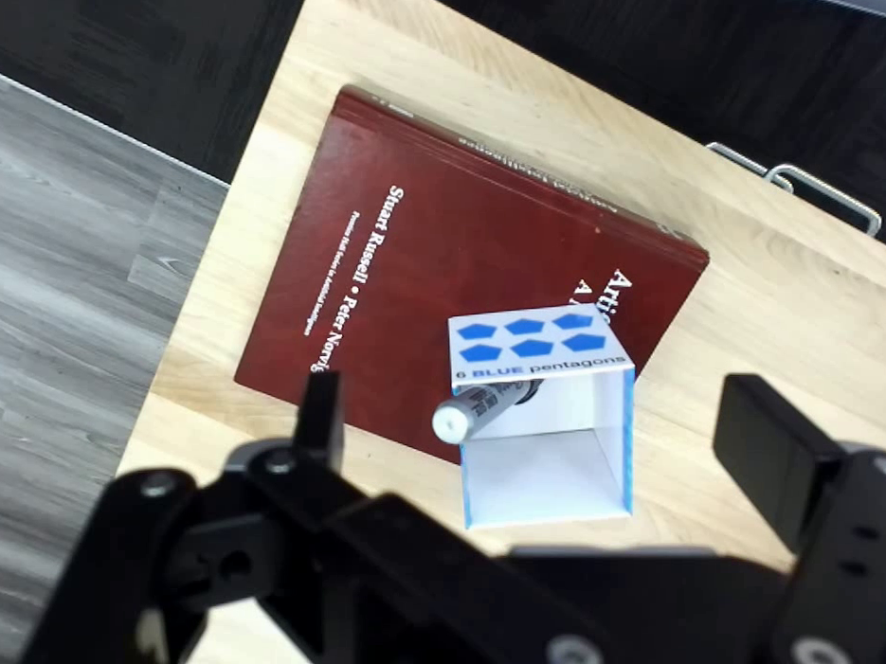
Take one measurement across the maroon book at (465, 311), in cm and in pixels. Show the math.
True span ≈ 19.7 cm
Edges: (409, 444), (528, 166)
Span in the image = √((528 − 409)² + (444 − 166)²) = 302 px
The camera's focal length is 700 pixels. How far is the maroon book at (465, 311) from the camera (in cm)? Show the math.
Depth = focal length × true span / span in the image = 700 × 19.7 / 302 = 45.7 cm
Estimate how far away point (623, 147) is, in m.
0.43
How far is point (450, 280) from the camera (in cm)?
42.7
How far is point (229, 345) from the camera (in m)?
0.49
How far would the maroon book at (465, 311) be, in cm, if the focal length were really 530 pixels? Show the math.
Depth = focal length × true span / span in the image = 530 × 19.7 / 302 = 34.6 cm
